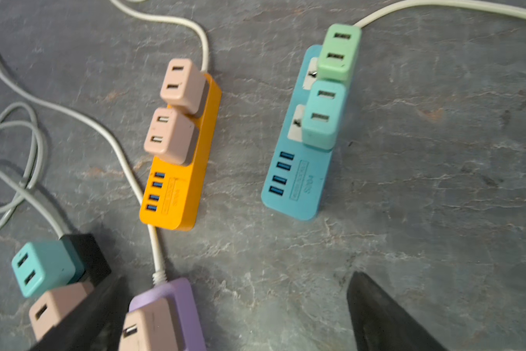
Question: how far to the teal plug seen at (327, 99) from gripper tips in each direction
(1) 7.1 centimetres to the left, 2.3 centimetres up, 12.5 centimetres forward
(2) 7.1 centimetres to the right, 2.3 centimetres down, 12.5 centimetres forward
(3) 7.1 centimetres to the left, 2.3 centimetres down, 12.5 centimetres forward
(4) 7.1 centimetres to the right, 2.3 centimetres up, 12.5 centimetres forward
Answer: (4) 7.1 centimetres to the right, 2.3 centimetres up, 12.5 centimetres forward

